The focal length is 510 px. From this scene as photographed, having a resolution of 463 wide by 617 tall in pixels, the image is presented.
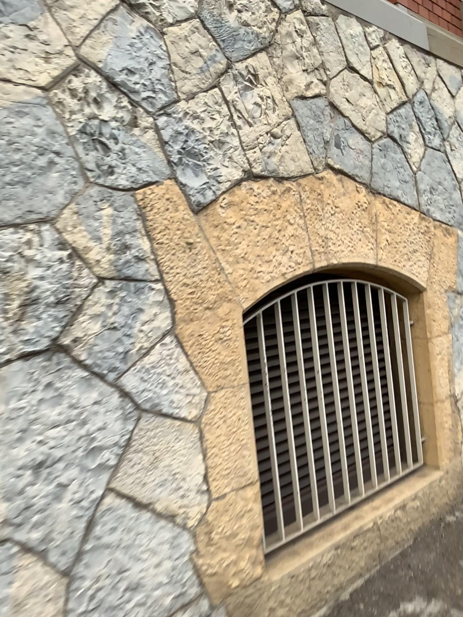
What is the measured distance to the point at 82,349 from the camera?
144 cm

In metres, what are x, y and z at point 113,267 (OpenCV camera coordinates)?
(-0.35, -0.10, 1.52)

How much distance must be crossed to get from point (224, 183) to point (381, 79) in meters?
1.28

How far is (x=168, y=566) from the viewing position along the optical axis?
1570 millimetres

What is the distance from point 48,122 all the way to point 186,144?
0.47 m

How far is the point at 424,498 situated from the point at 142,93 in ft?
7.56

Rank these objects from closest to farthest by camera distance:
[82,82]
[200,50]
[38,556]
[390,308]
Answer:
[38,556], [82,82], [200,50], [390,308]

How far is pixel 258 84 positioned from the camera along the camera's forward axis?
1997 mm

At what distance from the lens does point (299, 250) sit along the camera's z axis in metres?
2.08

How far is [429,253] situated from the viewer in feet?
9.14

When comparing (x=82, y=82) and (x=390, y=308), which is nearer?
(x=82, y=82)

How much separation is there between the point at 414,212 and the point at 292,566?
182cm

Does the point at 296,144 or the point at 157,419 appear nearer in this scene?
the point at 157,419

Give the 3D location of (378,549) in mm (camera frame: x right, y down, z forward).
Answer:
(673, 1127, 2328)

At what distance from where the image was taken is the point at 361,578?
2184mm

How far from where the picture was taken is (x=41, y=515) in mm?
1330

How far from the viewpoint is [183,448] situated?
1.65m

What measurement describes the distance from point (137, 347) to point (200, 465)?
0.46 m

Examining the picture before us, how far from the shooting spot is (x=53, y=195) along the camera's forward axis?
1.40m

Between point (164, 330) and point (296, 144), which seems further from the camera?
point (296, 144)

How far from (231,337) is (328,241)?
0.70 m

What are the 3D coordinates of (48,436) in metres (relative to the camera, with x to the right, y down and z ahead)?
(-0.48, 0.36, 1.36)

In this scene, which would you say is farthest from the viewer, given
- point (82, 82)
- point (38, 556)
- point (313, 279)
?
point (313, 279)
